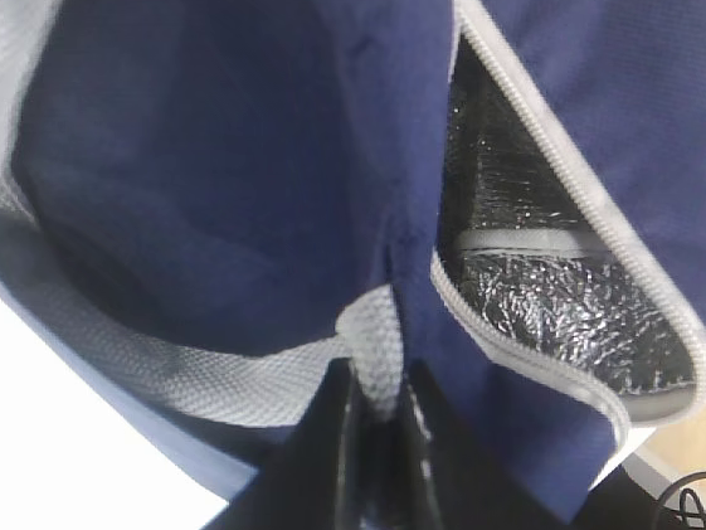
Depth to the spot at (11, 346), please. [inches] 10.1 in
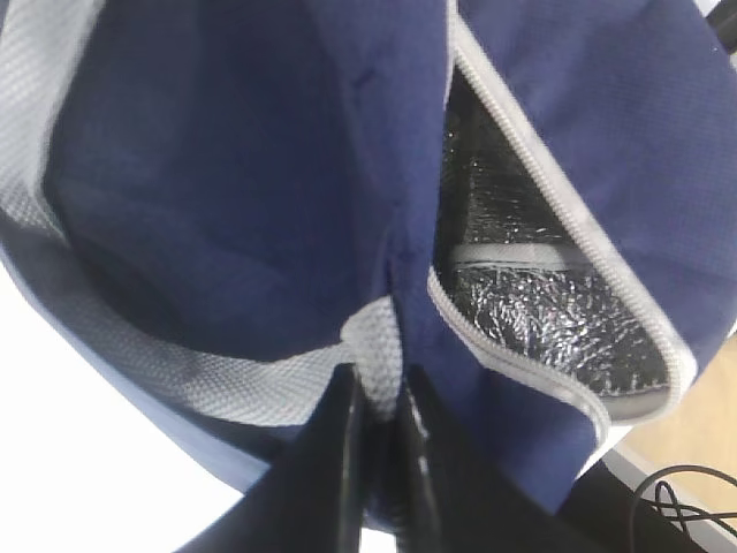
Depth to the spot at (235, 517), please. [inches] 2.6 in
